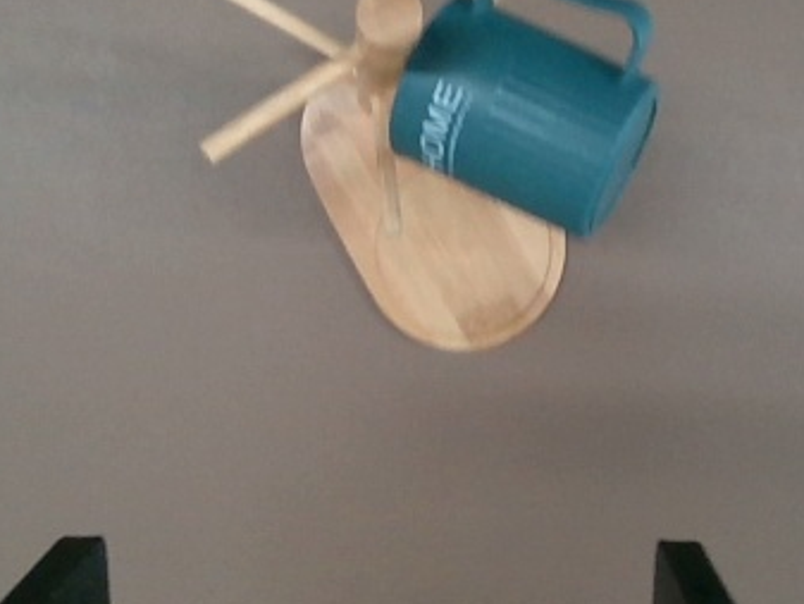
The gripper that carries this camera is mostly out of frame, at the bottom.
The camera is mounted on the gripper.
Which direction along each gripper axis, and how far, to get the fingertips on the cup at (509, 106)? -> Right 0.039 meters / up 0.100 meters / forward 0.224 meters
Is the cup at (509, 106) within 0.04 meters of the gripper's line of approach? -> No
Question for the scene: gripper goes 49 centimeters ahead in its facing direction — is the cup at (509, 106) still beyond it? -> No
